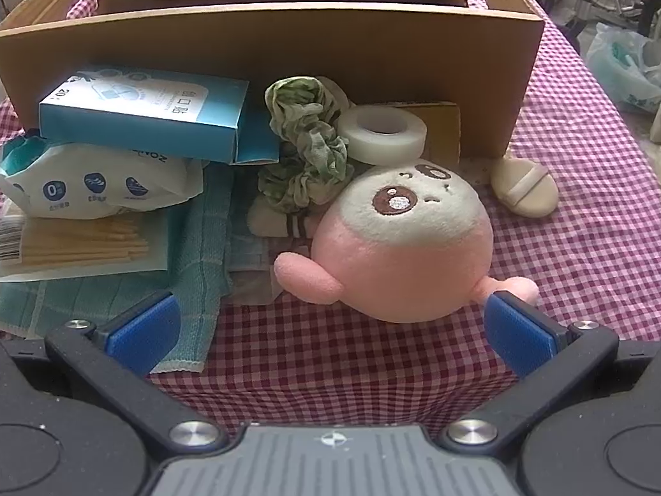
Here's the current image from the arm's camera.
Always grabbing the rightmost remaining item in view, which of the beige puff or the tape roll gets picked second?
The tape roll.

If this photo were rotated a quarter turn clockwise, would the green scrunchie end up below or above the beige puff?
Above.

